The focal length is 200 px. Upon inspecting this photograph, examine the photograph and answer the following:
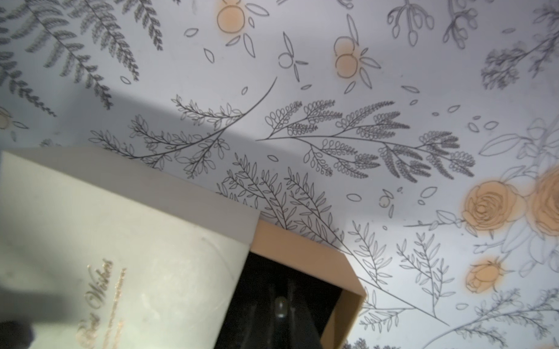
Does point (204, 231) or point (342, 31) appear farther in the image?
point (342, 31)

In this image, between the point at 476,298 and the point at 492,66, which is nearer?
the point at 492,66

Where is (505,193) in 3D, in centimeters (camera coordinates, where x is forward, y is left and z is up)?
(10.9, -12.0, -0.9)

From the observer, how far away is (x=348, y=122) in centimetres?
10.3

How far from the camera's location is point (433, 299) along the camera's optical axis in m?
0.119

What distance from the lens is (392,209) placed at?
0.361ft

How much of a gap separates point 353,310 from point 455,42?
0.122 metres

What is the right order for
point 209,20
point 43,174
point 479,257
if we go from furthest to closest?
1. point 479,257
2. point 209,20
3. point 43,174

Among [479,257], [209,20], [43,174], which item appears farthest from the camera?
[479,257]

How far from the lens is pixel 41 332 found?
8.1cm

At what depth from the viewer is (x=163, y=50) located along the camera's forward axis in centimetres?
9.7

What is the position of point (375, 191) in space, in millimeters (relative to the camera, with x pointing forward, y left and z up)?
(109, -51, -9)

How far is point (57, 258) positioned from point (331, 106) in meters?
0.127

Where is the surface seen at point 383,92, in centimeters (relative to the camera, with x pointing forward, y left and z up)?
(10.0, -5.1, 3.7)

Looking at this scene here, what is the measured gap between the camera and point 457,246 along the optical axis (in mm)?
114

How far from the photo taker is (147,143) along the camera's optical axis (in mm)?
104

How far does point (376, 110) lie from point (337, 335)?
0.327ft

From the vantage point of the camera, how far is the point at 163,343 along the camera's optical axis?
0.270 ft

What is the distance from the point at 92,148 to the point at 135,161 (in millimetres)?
19

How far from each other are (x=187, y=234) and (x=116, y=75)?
8.3 cm

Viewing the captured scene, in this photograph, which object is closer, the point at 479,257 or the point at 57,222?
the point at 57,222

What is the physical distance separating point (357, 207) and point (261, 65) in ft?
0.271

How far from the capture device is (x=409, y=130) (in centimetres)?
10.3
